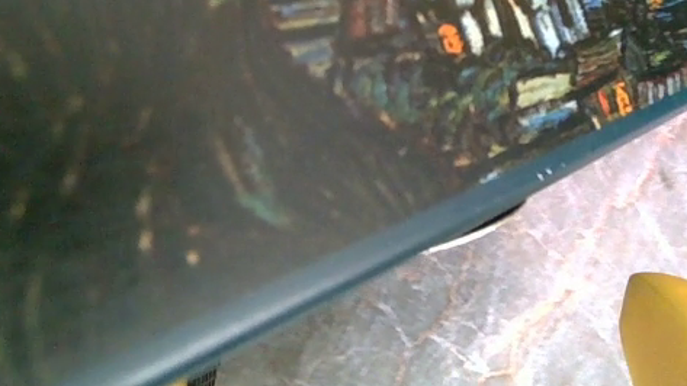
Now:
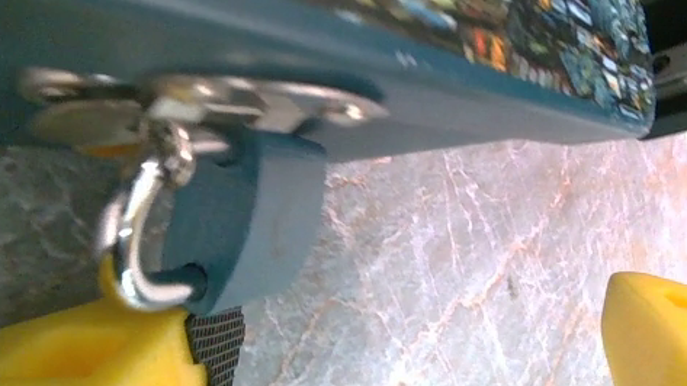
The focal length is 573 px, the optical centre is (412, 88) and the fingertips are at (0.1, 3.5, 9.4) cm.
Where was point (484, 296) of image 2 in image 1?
[637, 194]
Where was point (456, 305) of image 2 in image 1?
[609, 208]
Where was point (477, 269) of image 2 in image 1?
[623, 170]
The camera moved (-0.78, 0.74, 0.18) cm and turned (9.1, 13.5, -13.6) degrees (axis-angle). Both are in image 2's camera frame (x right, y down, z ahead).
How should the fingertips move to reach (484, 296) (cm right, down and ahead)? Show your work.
Match in image 1: (637, 194)
Lens distortion: small
With the camera's turn undone = (637, 194) rotated by (-9.1, -13.5, 13.6) degrees = (459, 317)
Parallax in x = 459 - 484 = -25 px
Pixels from centre = 459 - 412 = 47 px
Depth = (focal length · move right - pixels from centre · move ahead) / parallax = (573 · (-0.78) - 47 · 0.18) / (-25) = (-446.94 - 8.46) / (-25) = -455.4 / (-25) = 18.2 cm
Right of the camera = (x - centre x) · depth / focal length = (484 - 412) · 18.2 / 573 = 2.3 cm
Down from the camera = (y - centre y) · depth / focal length = (296 - 88) · 18.2 / 573 = 6.6 cm
From the fingertips = (right, down, depth) - fingertips = (2.3, 6.6, 18.2) - (0.1, 3.5, 9.4) = (2.2, 3.1, 8.8) cm
Between the fingers? no
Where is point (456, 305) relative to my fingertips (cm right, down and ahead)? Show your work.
Match in image 1: (609, 208)
Lens distortion: small
With the camera's turn undone = (609, 208) rotated by (-9.1, -13.5, 13.6) degrees = (430, 327)
Parallax in x = 430 - 456 = -26 px
Pixels from centre = 430 - 412 = 18 px
Depth = (focal length · move right - pixels from centre · move ahead) / parallax = (573 · (-0.78) - 18 · 0.18) / (-26) = (-446.94 - 3.24) / (-26) = -450.18 / (-26) = 17.3 cm
Right of the camera = (x - centre x) · depth / focal length = (456 - 412) · 17.3 / 573 = 1.3 cm
Down from the camera = (y - centre y) · depth / focal length = (305 - 88) · 17.3 / 573 = 6.6 cm
From the fingertips = (right, down, depth) - fingertips = (1.3, 6.6, 17.3) - (0.1, 3.5, 9.4) = (1.2, 3.1, 7.9) cm
Between the fingers? no
